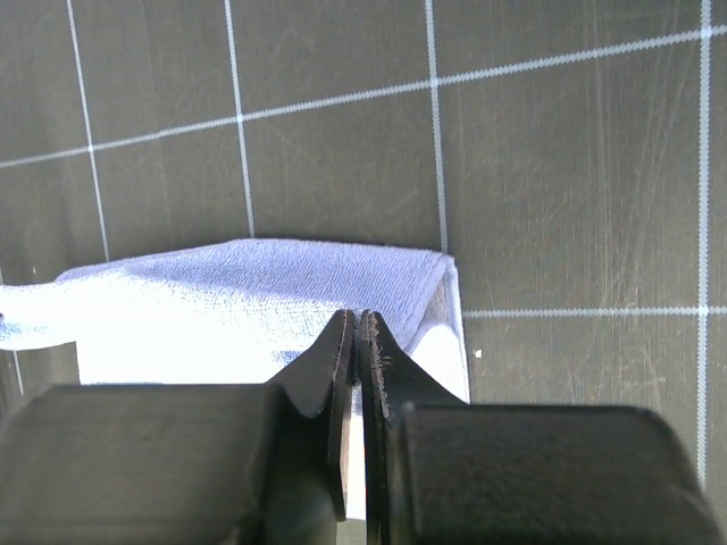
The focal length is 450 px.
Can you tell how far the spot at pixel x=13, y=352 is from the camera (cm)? 32.3 centimetres.
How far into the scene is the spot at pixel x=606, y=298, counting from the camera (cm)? 19.2 centimetres.
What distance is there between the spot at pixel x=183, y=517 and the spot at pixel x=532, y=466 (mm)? 24 millimetres.
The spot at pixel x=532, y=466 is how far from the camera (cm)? 3.1 centimetres.
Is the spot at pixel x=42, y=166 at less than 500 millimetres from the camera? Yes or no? Yes.
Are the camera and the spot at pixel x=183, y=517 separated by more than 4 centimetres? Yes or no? No.
